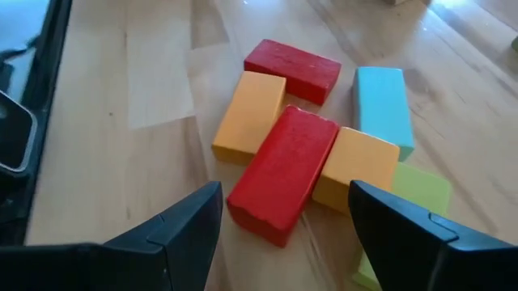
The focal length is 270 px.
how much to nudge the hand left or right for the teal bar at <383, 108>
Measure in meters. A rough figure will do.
0.06 meters right
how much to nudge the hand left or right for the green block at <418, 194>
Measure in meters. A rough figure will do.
0.06 meters right
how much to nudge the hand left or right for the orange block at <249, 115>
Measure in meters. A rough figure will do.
0.02 meters left
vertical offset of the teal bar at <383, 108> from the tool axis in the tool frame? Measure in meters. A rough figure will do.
0.02 meters up
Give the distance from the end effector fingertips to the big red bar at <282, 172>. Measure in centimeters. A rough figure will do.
1 centimeter
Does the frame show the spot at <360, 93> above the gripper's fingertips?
yes
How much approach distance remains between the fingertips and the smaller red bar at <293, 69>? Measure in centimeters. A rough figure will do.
8 centimeters
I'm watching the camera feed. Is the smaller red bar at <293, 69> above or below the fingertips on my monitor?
above
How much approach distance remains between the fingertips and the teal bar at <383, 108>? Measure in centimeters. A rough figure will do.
5 centimeters
